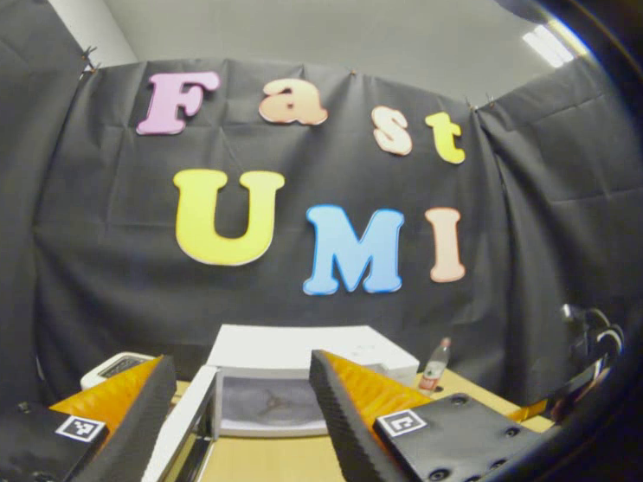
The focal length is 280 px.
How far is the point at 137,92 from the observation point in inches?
29.37

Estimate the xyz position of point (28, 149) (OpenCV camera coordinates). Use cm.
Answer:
(-90.9, -35.1, 45.9)

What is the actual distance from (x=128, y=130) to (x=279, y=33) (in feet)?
6.261

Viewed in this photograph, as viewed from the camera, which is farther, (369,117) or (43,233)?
(369,117)

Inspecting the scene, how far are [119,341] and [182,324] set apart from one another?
233 millimetres

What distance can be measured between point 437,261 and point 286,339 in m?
0.671

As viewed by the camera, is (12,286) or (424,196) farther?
(424,196)

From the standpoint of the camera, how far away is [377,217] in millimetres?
951

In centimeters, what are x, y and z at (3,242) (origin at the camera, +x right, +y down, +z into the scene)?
(-88.0, 1.8, 38.8)

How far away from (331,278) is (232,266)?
31.6 cm

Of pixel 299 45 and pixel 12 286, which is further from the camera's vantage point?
pixel 299 45

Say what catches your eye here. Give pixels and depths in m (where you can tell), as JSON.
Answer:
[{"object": "toaster", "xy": [119, 366]}, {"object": "bottle", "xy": [437, 359], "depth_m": 0.723}, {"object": "door", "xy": [180, 457]}, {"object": "microwave", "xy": [288, 375], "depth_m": 0.461}]

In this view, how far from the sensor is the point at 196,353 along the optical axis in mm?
724

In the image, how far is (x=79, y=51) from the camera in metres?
0.583

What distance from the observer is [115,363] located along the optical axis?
45.2 centimetres

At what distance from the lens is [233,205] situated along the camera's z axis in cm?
81.0

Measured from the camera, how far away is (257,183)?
84.0 cm

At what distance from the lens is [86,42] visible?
0.889 metres
